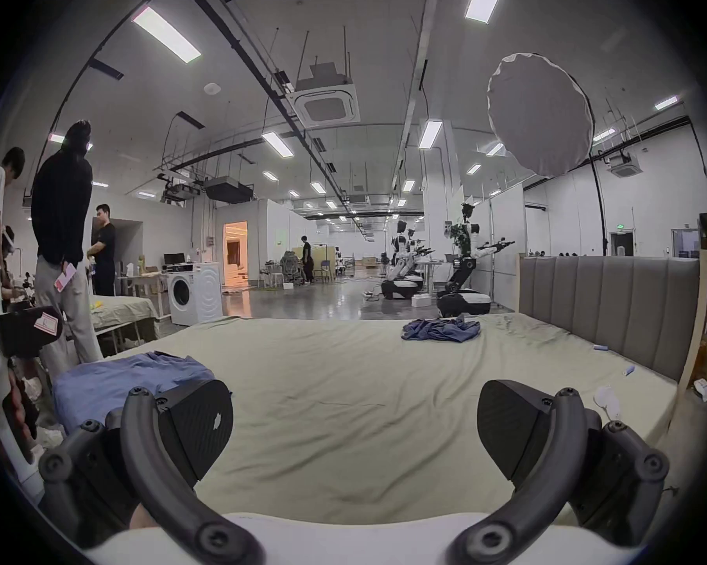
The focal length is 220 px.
The picture puts point (331, 150) at a depth of 7.4 m.
The estimated depth of point (267, 192) from the camera is 7.8 m.
Point (436, 151) lies at a distance from point (267, 192) of about 6.3 m.
Of point (240, 243) and point (436, 151), nearest the camera position is point (436, 151).
